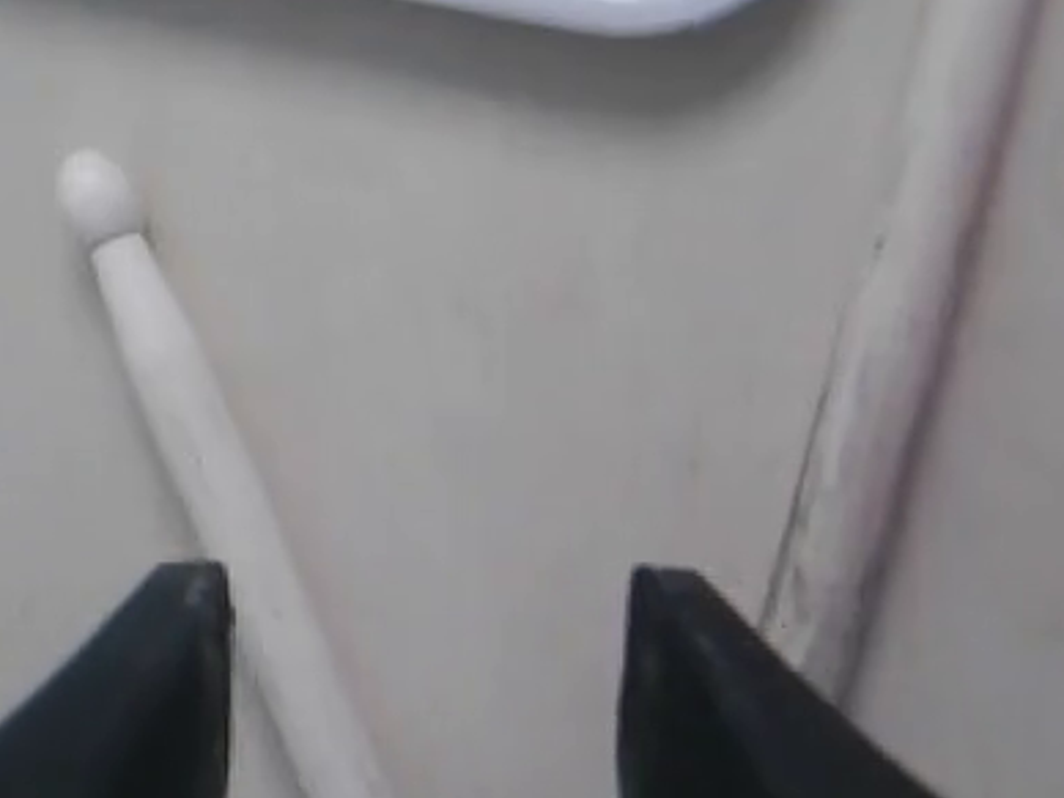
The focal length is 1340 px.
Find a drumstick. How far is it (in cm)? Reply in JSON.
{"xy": [963, 78], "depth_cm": 20.3}
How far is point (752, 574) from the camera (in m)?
0.22
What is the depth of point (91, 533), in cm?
25.6
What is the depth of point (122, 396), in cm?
25.2
